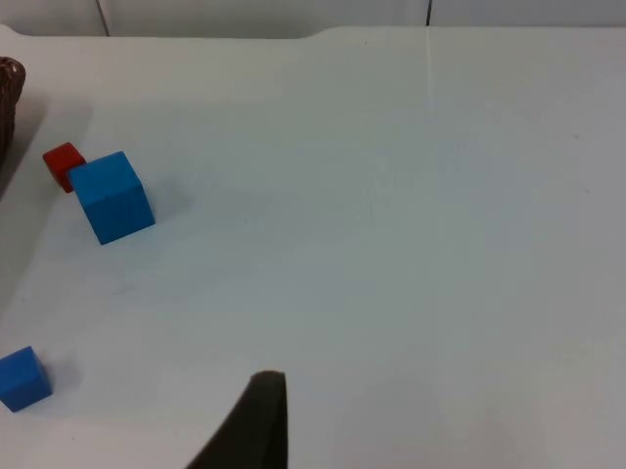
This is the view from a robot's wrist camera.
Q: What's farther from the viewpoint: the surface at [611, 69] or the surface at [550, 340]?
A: the surface at [611, 69]
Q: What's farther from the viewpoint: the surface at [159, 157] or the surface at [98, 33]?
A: the surface at [98, 33]
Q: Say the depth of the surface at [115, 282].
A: 19.1 inches
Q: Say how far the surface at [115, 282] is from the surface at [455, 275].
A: 10.8 inches
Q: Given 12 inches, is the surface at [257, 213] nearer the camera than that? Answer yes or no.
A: no
